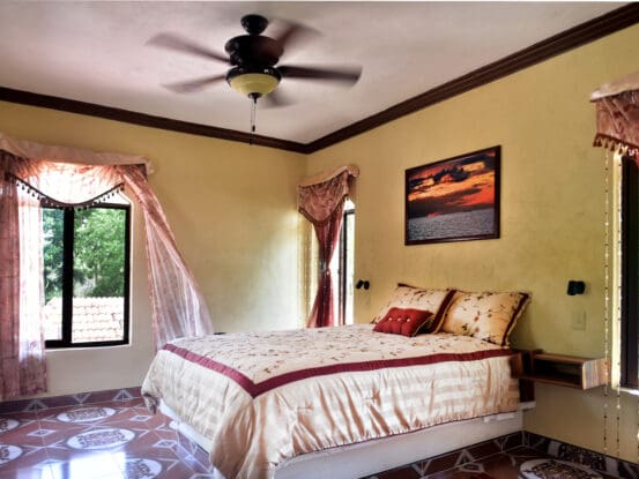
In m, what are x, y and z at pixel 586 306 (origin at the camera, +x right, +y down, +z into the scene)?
(1.66, 0.42, 3.08)

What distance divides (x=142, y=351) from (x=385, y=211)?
2.74 metres

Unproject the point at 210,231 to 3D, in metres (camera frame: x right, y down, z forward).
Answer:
(-1.18, -0.09, 5.29)

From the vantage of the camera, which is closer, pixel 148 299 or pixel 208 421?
pixel 208 421

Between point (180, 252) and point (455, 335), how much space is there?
9.46 ft

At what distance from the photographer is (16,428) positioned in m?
3.71

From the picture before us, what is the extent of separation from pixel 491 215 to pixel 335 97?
1719 millimetres

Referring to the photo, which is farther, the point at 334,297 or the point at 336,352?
the point at 334,297

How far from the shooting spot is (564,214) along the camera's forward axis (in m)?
3.25

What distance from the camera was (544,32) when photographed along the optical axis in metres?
3.20

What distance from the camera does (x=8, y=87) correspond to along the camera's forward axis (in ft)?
13.7

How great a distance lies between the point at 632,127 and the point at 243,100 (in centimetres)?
305

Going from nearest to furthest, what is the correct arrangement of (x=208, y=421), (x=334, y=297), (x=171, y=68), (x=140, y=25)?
(x=208, y=421), (x=140, y=25), (x=171, y=68), (x=334, y=297)

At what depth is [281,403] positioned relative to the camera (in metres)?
2.29

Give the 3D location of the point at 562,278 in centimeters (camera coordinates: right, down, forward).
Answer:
(158, 26, 323)

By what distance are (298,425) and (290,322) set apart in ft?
11.5

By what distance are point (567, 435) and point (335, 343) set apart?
5.23ft

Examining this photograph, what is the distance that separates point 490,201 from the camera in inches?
147

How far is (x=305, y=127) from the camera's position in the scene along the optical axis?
530cm

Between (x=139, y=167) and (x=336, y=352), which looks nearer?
(x=336, y=352)

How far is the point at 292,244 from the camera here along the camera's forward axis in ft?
19.4

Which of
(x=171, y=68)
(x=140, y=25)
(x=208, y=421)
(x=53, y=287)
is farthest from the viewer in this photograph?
(x=53, y=287)

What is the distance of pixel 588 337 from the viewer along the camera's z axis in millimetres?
3060
